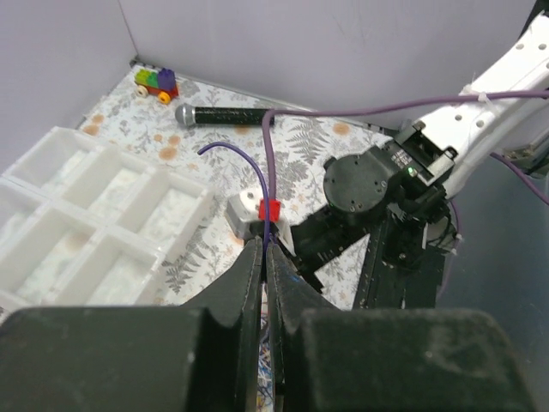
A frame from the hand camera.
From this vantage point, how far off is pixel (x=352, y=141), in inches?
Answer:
Roughly 31.3 inches from the viewpoint.
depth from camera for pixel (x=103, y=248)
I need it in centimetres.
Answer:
Around 56.7 centimetres.
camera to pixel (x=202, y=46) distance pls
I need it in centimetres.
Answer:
It's about 84.2 centimetres away.
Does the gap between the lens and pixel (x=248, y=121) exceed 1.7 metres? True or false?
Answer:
False
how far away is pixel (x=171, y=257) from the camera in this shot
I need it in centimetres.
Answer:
It's 61.1 centimetres away.
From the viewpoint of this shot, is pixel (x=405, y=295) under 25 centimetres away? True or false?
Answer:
False
